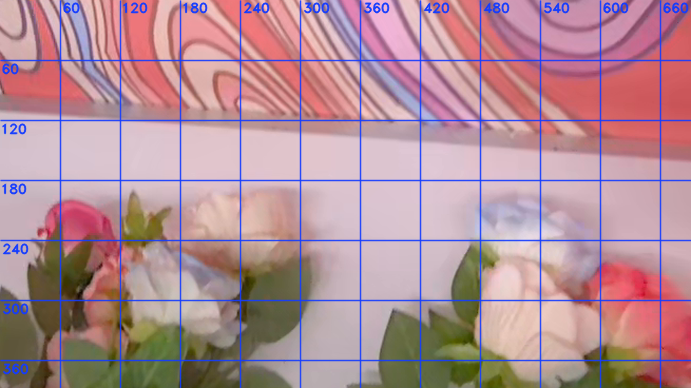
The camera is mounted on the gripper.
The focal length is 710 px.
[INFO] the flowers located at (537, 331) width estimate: 5.0 centimetres
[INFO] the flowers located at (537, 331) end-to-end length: 7.4 centimetres
